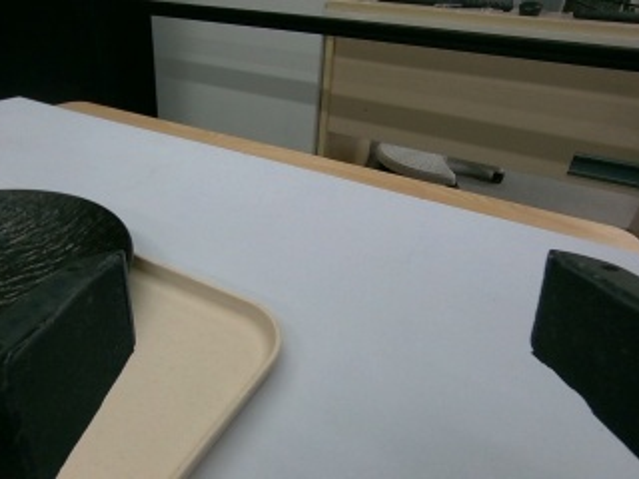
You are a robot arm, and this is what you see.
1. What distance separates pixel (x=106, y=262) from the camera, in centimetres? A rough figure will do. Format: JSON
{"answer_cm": 8}
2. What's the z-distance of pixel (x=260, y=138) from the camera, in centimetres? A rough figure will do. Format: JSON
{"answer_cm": 162}
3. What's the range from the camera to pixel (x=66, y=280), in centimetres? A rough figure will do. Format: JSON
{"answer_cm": 8}
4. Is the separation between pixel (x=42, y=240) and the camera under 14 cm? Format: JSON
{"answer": false}
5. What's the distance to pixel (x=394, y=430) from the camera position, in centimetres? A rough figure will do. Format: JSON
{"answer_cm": 20}
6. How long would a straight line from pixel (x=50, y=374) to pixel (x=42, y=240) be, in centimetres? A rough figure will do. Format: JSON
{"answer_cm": 25}
